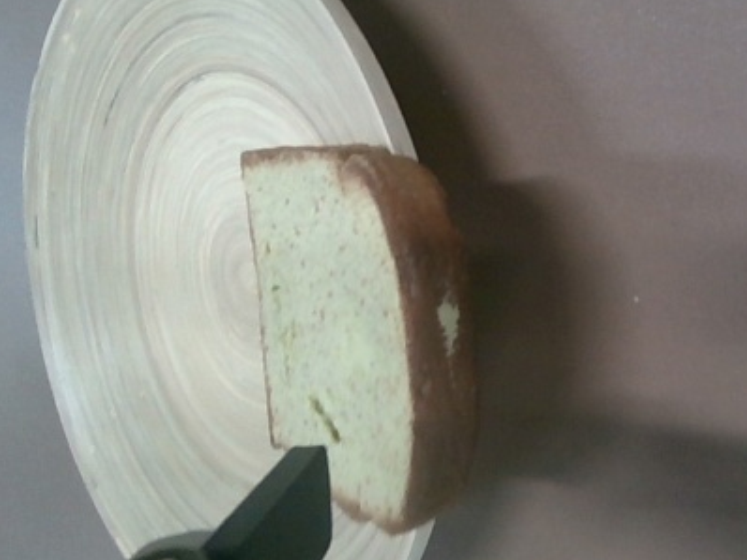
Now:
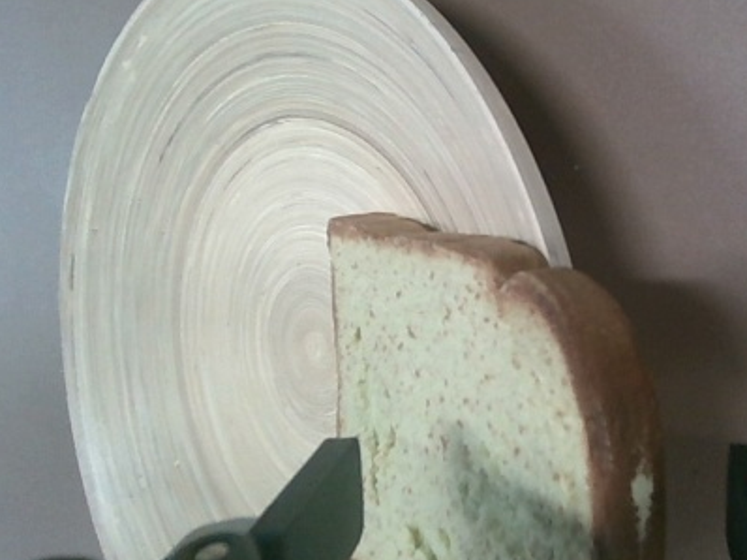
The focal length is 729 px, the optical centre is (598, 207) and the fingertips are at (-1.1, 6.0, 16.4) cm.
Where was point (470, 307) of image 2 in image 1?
[327, 194]
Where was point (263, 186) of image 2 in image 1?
[195, 138]
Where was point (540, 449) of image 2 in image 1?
[375, 294]
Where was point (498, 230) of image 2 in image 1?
[366, 140]
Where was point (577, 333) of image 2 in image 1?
[389, 195]
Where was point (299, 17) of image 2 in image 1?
out of view
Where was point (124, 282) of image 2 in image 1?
[84, 237]
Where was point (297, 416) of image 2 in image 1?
[238, 338]
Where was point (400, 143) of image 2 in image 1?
[295, 83]
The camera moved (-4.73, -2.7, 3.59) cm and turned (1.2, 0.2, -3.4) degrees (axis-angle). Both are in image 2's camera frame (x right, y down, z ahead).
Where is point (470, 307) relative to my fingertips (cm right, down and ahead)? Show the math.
Same point in image 1: (327, 194)
Lens distortion: small
With the camera's turn undone = (327, 194) rotated by (-1.2, -0.2, 3.4) degrees = (325, 193)
Shift in x = 325 - 470 = -145 px
Pixels from centre = 325 - 598 = -273 px
Depth = (focal length * move right - pixels from centre * move ahead) / shift = (729 * (-4.73) - (-273) * 3.59) / (-145) = (-3448.17 - (-980.07)) / (-145) = -2468.1 / (-145) = 17.0 cm
Right of the camera = (x - centre x) * depth / focal length = (470 - 598) * 17.0 / 729 = -3.0 cm
Down from the camera = (y - centre y) * depth / focal length = (307 - 207) * 17.0 / 729 = 2.3 cm
Offset = (right, down, depth) - fingertips = (-3.0, 2.3, 17.0) - (-1.1, 6.0, 16.4) = (-1.9, -3.7, 0.6) cm
If I closed now, would that point be between the fingertips? no
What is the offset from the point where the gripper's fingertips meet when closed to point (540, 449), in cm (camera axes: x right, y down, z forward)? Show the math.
Same point in image 1: (375, 294)
Lens distortion: small
With the camera's turn undone = (375, 294) rotated by (-1.2, -0.2, 3.4) degrees = (366, 296)
Shift in x = 366 - 540 = -174 px
Pixels from centre = 366 - 598 = -232 px
Depth = (focal length * move right - pixels from centre * move ahead) / shift = (729 * (-4.73) - (-232) * 3.59) / (-174) = (-3448.17 - (-832.88)) / (-174) = -2615.29 / (-174) = 15.0 cm
Right of the camera = (x - centre x) * depth / focal length = (540 - 598) * 15.0 / 729 = -1.2 cm
Down from the camera = (y - centre y) * depth / focal length = (449 - 207) * 15.0 / 729 = 5.0 cm
Offset = (right, down, depth) - fingertips = (-1.2, 5.0, 15.0) - (-1.1, 6.0, 16.4) = (-0.1, -1.0, -1.4) cm
If I closed now, would that point be between the fingertips? maybe
